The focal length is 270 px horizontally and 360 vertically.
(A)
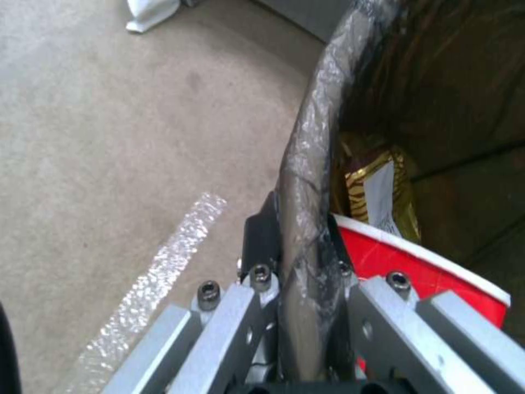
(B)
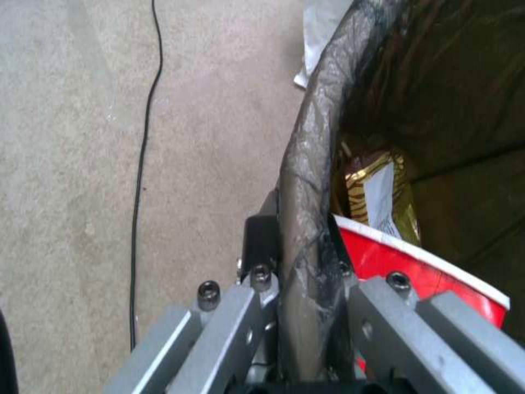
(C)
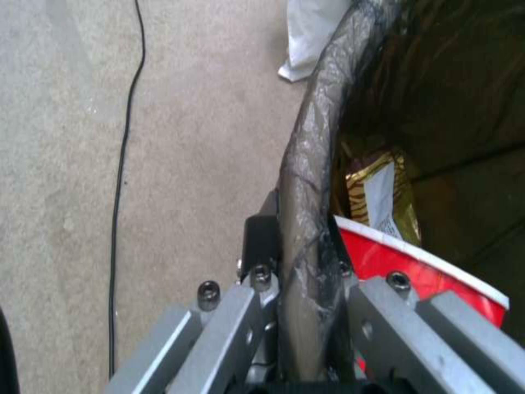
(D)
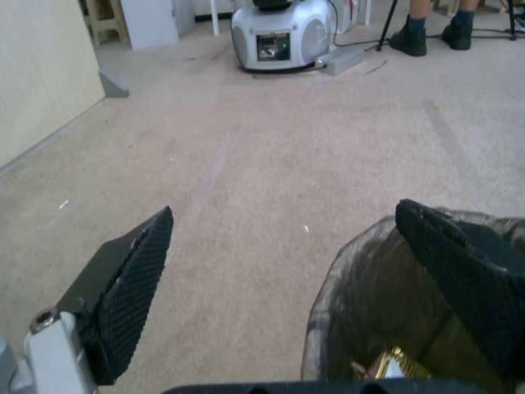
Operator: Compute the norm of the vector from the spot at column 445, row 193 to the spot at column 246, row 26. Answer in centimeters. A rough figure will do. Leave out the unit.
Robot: 94
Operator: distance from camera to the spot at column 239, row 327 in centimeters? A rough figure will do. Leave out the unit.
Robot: 43
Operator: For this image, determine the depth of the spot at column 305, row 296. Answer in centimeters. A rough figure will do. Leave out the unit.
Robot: 46
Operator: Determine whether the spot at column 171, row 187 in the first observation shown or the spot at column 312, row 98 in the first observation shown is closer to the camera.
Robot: spot at column 312, row 98 in the first observation shown
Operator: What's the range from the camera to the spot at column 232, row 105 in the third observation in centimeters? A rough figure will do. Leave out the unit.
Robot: 54
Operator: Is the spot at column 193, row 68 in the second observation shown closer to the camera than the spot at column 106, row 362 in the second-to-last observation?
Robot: Nope.
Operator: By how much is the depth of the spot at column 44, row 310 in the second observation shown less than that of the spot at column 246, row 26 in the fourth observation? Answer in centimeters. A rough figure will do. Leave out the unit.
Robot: 79
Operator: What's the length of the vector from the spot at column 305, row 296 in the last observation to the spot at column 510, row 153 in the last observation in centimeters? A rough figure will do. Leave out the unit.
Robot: 55
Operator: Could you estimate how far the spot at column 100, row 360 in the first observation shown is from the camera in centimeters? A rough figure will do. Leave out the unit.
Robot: 36
